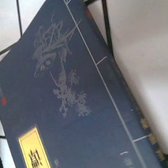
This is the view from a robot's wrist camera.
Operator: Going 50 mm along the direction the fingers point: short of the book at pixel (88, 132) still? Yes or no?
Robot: No
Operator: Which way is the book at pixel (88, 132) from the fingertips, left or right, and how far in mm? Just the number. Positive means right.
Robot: 1
